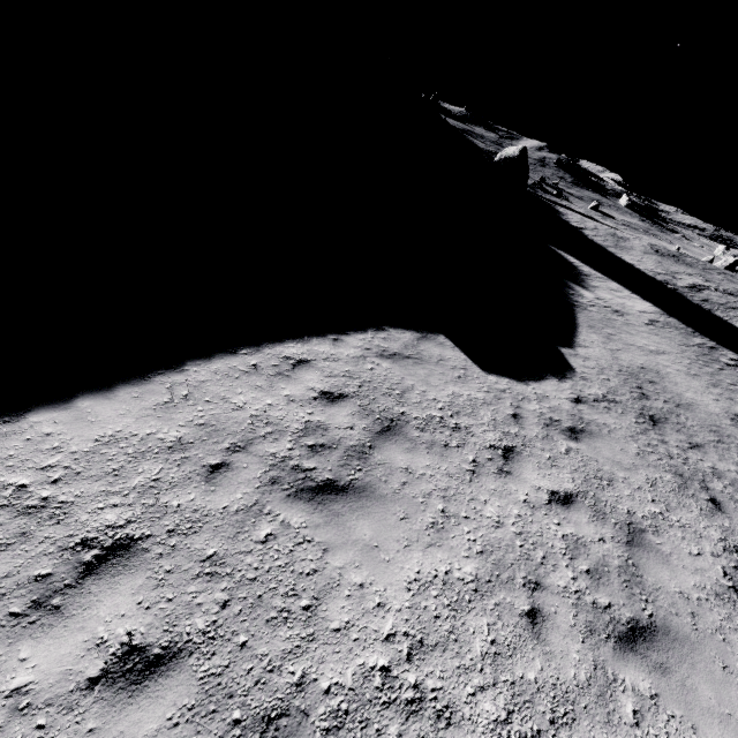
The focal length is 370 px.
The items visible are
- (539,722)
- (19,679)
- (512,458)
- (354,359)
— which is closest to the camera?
(19,679)

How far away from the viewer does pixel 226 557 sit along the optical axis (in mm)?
3836

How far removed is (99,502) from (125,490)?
0.24m

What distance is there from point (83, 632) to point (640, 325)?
20.4m

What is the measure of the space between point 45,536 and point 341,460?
327cm

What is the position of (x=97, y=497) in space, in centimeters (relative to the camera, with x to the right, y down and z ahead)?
(-294, 139, 399)

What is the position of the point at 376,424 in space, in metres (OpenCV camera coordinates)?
(0.13, 0.94, 6.18)

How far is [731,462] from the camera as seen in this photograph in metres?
8.95

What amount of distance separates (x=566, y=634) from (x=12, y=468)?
6398 millimetres

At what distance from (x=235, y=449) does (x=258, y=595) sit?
75.1 inches

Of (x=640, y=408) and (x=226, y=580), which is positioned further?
(x=640, y=408)

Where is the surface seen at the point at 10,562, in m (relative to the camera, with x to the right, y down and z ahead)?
(-3.23, 1.74, 3.33)

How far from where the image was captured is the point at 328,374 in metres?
6.97

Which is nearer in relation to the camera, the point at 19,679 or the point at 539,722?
the point at 19,679

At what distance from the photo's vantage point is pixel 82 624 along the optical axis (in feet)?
10.2

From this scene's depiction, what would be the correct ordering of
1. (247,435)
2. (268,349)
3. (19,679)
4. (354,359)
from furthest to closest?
(354,359) → (268,349) → (247,435) → (19,679)

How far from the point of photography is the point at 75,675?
112 inches

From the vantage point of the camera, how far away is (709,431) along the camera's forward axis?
1002 centimetres

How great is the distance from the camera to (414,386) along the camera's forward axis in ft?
24.6

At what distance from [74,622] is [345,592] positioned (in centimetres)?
237

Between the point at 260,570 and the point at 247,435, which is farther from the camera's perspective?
the point at 247,435

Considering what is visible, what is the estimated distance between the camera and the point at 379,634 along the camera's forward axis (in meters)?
3.64

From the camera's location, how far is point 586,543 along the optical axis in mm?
5359
